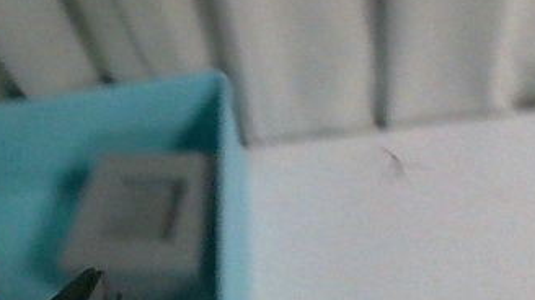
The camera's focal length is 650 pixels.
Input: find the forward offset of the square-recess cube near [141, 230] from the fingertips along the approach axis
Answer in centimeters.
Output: The square-recess cube near [141, 230] is 24.1 cm ahead.
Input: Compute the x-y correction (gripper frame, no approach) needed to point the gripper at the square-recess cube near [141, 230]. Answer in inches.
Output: The sideways and vertical offset from the gripper's axis to the square-recess cube near [141, 230] is 4.0 in left and 7.4 in down.
